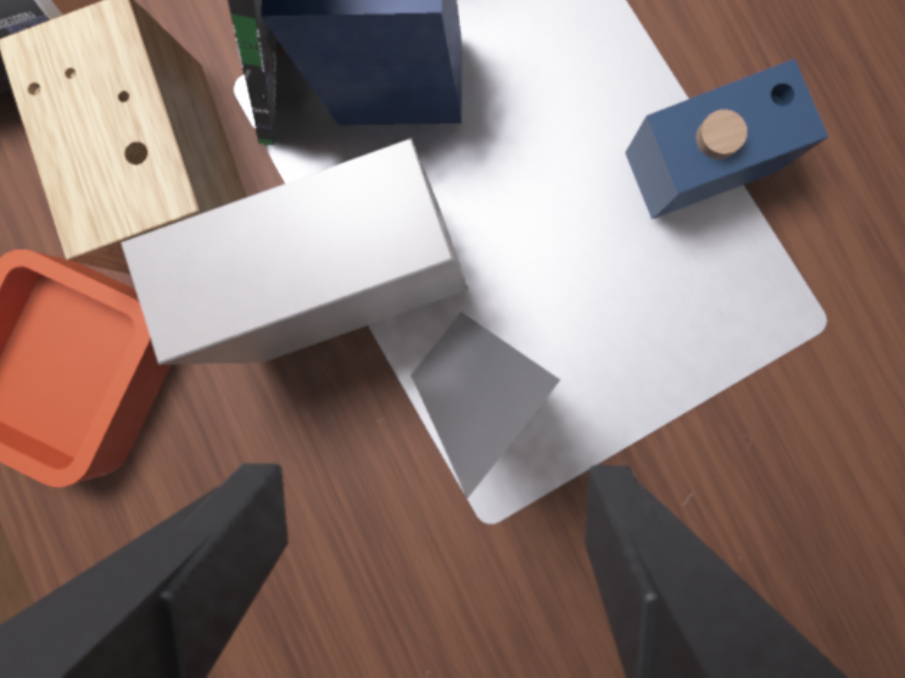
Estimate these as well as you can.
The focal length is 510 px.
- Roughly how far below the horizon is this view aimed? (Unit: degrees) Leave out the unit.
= 84
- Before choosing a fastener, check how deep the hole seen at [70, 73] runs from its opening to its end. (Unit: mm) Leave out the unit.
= 3
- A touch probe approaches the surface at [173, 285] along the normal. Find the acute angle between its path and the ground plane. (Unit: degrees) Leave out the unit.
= 90
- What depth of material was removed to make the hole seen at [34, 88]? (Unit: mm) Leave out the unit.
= 4
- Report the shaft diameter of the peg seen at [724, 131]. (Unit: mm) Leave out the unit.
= 21
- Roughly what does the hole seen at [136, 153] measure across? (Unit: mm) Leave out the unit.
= 11
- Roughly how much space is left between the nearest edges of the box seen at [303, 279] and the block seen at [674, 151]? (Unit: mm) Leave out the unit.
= 109
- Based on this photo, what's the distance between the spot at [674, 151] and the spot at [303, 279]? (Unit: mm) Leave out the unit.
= 179
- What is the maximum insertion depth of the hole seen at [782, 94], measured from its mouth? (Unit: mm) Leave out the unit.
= 11
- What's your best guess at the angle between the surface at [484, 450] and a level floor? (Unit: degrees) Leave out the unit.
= 68
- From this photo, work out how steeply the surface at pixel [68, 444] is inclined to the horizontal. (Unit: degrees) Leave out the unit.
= 1
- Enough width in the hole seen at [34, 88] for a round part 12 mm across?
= no
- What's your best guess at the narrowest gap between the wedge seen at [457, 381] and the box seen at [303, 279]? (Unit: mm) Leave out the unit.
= 10
